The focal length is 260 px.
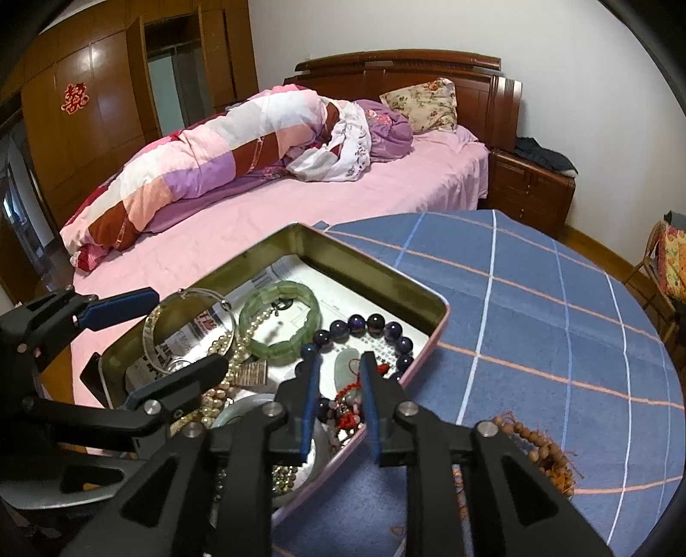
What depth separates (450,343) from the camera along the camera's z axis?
7.19 inches

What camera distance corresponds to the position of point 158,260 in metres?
0.558

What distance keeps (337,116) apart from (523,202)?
1088 millimetres

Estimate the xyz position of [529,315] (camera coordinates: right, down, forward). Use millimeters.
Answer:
(173, 20, 186)

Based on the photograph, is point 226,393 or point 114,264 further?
point 114,264

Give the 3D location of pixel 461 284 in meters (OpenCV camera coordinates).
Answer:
(0.114, -0.008, 0.219)

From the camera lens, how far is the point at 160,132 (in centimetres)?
161.1

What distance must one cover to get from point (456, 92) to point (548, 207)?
33.52 inches

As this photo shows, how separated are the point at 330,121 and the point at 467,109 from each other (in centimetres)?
96.2

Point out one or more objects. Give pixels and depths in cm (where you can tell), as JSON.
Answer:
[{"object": "pendant", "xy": [347, 364], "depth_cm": 17.3}, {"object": "pink bed", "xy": [385, 192], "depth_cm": 71.3}, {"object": "tin", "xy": [377, 274], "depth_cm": 18.9}, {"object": "purple beads", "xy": [377, 321], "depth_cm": 18.5}, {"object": "bangle", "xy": [189, 330]}]

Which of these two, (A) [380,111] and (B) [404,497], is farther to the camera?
(A) [380,111]

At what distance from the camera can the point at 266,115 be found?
0.665 metres

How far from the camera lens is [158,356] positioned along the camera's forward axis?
16.4cm

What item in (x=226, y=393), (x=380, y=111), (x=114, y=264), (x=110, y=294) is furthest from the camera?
(x=380, y=111)

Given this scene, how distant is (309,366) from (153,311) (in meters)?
0.121

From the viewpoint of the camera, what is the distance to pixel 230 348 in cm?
17.3

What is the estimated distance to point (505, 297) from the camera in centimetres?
20.2

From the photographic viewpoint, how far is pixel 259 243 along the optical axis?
198mm
